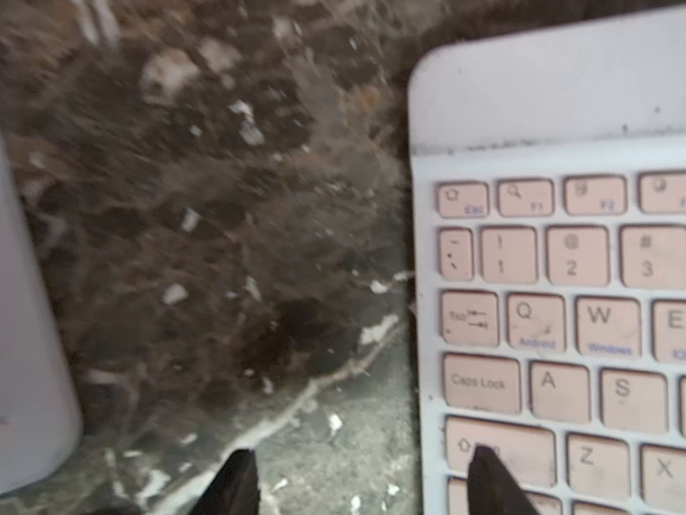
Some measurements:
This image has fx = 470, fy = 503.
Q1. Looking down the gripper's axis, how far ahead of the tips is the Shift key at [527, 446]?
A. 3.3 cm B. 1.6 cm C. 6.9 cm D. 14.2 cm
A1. B

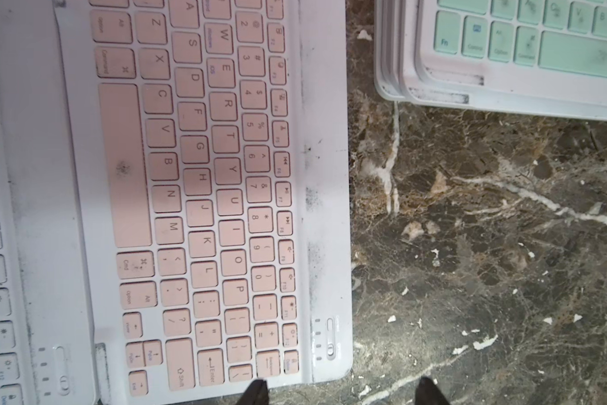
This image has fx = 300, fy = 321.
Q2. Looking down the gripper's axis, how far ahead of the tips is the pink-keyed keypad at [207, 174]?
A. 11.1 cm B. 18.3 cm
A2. A

